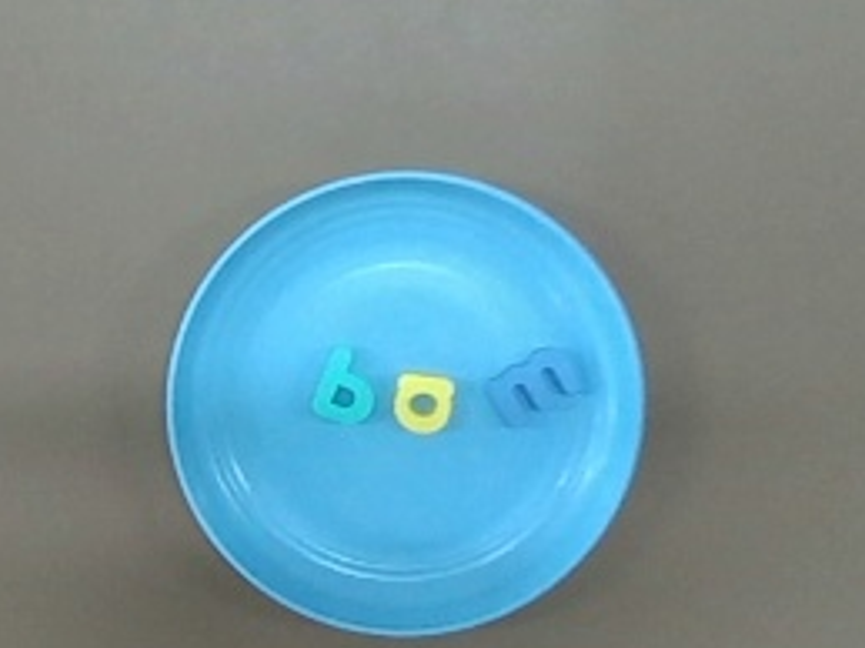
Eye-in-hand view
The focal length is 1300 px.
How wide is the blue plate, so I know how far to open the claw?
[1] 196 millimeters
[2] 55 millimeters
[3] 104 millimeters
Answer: 1
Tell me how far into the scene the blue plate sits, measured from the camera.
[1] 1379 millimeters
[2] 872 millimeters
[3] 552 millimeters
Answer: 3
